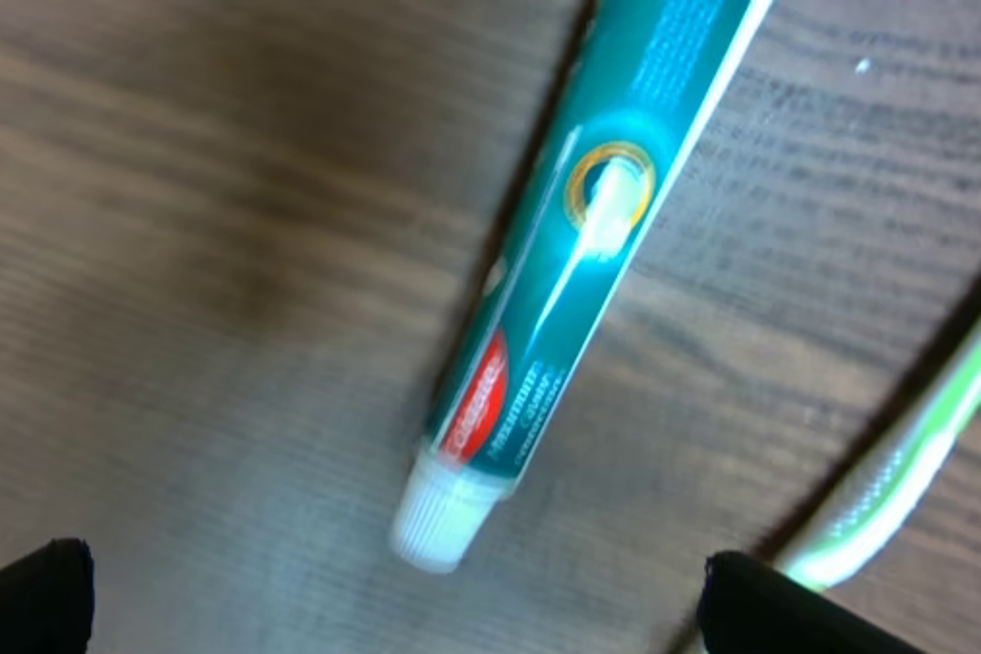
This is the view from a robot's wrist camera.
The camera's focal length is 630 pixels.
Query: If you swept your gaze across the photo from one side edge to the other, which edge, right or left, should you start from to reach the green toothpaste tube as early as possible?
Result: Right
Query: If this photo were printed mirror-reversed across a two-page spread, which page would the green toothpaste tube be on, left or right?
Result: Left
